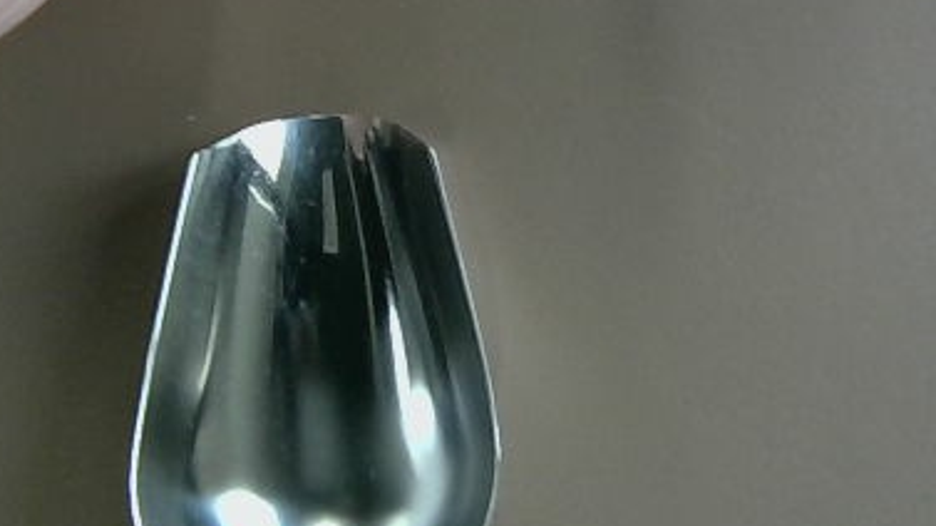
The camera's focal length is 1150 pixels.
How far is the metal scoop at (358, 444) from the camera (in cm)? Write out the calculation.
Physical size ≈ 9.7 cm
Endpoints: (142, 406), (494, 468)
Size in pixels = √((494 − 142)² + (468 − 406)²) = 357 px
Depth = focal length × physical size / size in pixels = 1150 × 9.7 / 357 = 31.2 cm
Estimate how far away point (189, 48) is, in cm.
34.7
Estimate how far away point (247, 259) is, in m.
0.325
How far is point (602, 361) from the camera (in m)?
0.345
